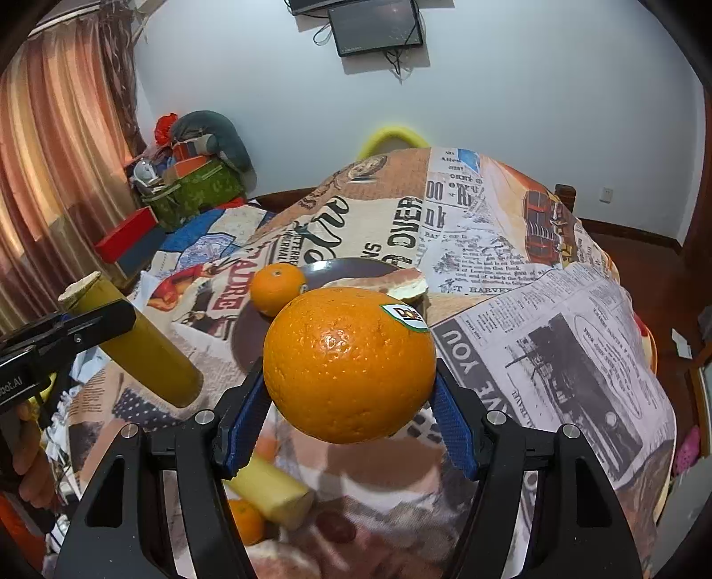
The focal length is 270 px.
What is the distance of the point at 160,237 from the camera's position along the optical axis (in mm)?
944

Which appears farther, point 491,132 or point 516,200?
point 491,132

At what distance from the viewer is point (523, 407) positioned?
0.543 feet

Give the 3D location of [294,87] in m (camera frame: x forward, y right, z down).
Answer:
(1.124, -0.280, -1.091)

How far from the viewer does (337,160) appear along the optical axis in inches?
54.76

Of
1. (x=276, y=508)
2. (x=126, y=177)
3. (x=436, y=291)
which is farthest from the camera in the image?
(x=126, y=177)

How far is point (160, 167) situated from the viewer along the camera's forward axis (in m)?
1.310

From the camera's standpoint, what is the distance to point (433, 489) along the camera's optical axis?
13.9cm

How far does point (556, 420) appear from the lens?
0.503 ft

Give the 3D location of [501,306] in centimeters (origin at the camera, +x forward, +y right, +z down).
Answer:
(24.0, 15.0, 1.1)

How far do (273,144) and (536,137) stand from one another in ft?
4.722

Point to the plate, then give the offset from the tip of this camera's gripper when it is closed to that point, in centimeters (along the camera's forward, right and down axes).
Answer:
[356,269], offset (19.2, 0.8, -6.6)

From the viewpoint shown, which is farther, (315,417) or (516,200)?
(516,200)

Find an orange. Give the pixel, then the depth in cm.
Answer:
(349, 363), 7.9 cm

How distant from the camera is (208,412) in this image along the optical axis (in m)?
0.073

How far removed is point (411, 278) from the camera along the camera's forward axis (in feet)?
0.876

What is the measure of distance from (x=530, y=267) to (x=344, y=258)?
0.234 metres

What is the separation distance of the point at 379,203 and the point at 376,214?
3.2 centimetres

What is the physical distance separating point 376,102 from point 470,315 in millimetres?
1295
